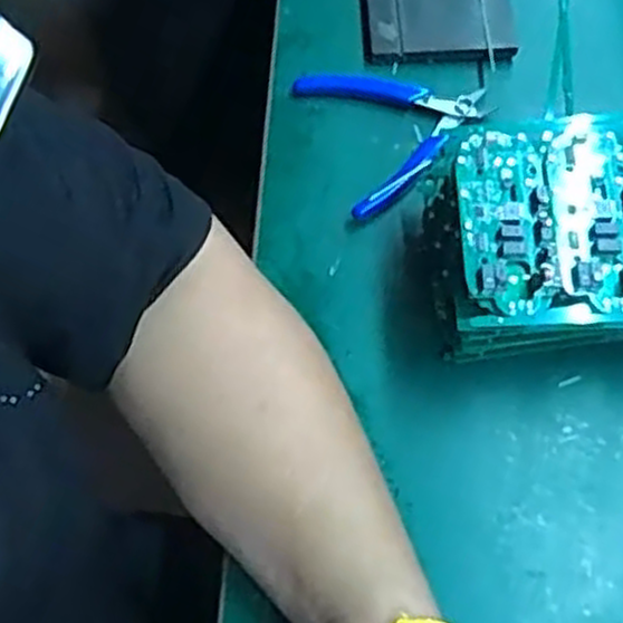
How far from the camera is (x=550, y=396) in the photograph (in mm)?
486

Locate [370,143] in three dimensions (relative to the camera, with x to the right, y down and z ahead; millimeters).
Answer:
(38, -109, 559)

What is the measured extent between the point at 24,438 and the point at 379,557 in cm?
15.8

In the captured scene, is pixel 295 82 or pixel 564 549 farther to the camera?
pixel 295 82

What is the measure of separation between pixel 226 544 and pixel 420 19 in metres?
0.36

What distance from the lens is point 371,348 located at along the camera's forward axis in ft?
1.64

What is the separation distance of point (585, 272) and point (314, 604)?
8.07 inches

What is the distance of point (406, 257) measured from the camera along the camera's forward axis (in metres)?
0.52

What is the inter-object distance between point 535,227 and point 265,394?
15.9 cm

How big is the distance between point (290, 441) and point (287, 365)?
37 millimetres

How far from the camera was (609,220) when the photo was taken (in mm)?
432

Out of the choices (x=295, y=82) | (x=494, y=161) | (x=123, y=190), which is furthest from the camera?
(x=295, y=82)

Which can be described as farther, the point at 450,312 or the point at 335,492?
the point at 450,312

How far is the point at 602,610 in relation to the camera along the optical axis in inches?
17.35

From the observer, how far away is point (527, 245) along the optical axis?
428mm

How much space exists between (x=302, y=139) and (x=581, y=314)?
0.23 metres

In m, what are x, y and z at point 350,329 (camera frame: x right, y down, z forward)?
(0.023, 0.011, 0.504)

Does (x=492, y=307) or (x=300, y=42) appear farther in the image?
(x=300, y=42)

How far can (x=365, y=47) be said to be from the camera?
1.881 ft

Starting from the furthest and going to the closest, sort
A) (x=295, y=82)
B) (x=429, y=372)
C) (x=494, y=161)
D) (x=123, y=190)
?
(x=295, y=82) → (x=429, y=372) → (x=494, y=161) → (x=123, y=190)

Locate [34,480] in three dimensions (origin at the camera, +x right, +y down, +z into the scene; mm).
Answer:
(-107, 65, 347)

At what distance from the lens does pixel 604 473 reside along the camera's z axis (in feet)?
1.54

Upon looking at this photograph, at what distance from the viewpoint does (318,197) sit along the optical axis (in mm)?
546
